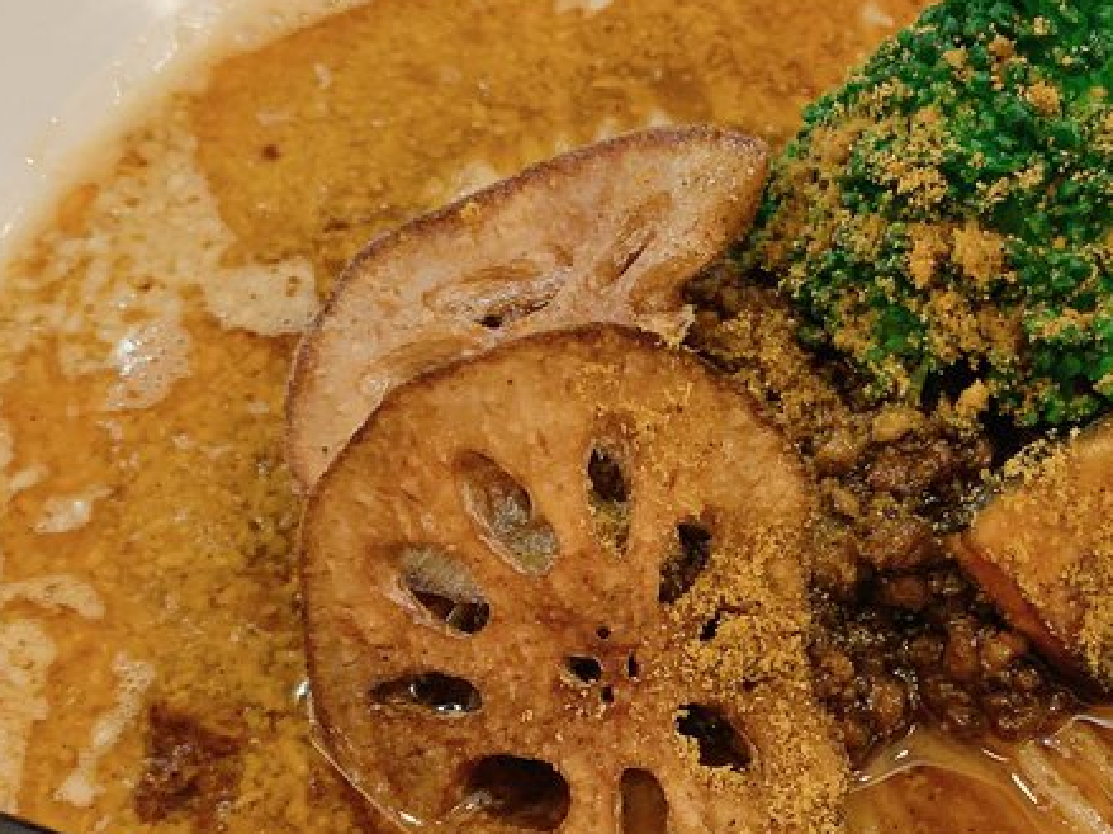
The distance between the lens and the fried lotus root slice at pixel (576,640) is 199mm.
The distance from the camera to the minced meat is 209mm.
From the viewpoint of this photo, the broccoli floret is 200mm away.
